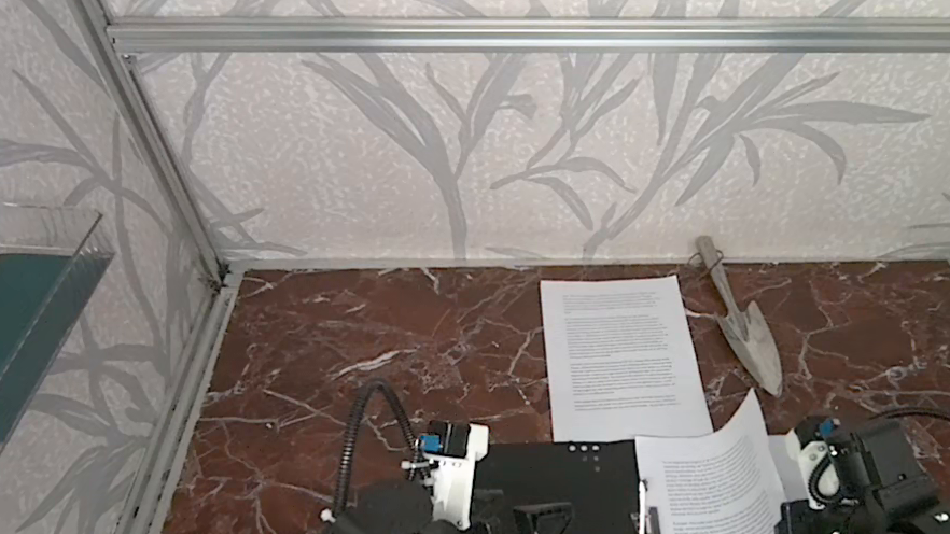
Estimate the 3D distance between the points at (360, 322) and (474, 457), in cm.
53.4
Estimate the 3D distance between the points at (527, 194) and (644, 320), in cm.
25.6
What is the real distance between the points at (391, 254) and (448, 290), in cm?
13.1
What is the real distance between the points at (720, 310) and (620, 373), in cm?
18.9
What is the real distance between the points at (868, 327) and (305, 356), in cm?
82.3
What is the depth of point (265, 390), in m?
1.091
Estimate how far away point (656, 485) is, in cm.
98.2
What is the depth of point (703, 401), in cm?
108.4
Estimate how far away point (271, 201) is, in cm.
118.2
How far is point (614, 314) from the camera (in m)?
1.173
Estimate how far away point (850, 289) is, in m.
1.217
